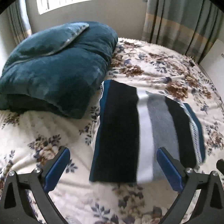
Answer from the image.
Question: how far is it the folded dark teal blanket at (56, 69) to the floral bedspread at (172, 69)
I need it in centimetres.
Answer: 71.3

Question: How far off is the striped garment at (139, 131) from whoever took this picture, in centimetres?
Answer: 18.8

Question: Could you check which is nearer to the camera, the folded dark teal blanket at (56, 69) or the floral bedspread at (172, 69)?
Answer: folded dark teal blanket

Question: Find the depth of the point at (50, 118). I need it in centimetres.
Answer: 41.6

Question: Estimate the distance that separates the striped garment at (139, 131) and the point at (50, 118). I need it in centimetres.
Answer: 40.2

